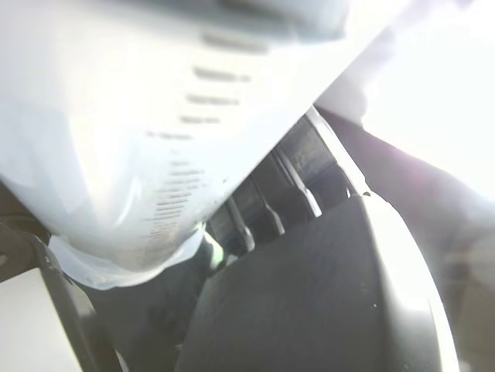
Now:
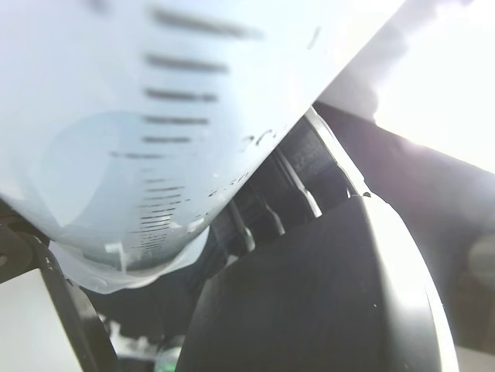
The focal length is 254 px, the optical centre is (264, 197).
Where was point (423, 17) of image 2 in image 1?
[416, 20]
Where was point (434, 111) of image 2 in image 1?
[421, 116]
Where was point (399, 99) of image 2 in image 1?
[388, 103]
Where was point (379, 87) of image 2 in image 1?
[369, 90]
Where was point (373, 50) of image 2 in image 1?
[365, 52]
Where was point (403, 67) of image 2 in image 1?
[394, 71]
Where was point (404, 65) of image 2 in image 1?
[394, 68]
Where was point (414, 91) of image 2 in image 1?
[403, 96]
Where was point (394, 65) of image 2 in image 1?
[385, 68]
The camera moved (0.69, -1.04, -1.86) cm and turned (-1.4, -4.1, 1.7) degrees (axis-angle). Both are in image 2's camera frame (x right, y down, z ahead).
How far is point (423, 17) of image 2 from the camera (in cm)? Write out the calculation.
In image 1: (416, 20)
Lens distortion: small
With the camera's turn undone = (416, 20) rotated by (1.4, 4.1, -1.7) degrees = (439, -3)
Disparity in y = -3 - 17 = -20 px
Pixels from centre = -3 - 197 = -200 px
Depth = (focal length * move down - pixels from centre * move ahead) / disparity = (254 * (-1.04) - (-200) * (-1.86)) / (-20) = (-264.16 - 372) / (-20) = -636.16 / (-20) = 31.8 cm
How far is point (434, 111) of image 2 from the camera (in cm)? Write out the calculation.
In image 1: (421, 116)
Lens distortion: small
With the camera's turn undone = (421, 116) rotated by (1.4, 4.1, -1.7) degrees = (446, 100)
Disparity in x = 446 - 434 = 12 px
Pixels from centre = 446 - 264 = 182 px
Depth = (focal length * move right - pixels from centre * move ahead) / disparity = (254 * 0.69 - 182 * (-1.86)) / 12 = (175.26 - (-338.52)) / 12 = 513.78 / 12 = 42.8 cm
